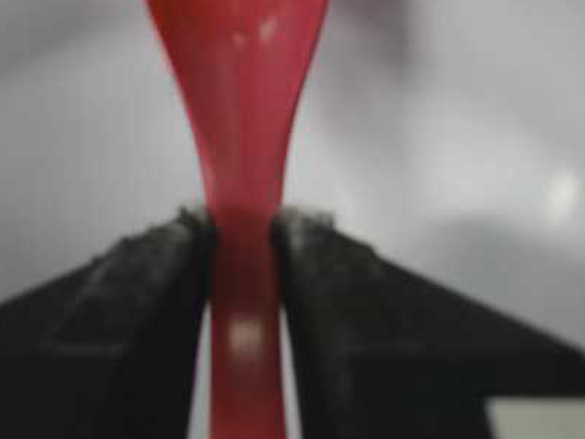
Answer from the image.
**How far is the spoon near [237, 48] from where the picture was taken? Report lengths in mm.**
172

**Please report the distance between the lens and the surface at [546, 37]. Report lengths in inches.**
7.2

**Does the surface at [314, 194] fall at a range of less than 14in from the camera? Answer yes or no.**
yes

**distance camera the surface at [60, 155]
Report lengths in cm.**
21.5

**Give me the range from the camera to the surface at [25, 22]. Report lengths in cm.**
20.4

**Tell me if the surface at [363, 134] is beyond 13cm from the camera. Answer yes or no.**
yes

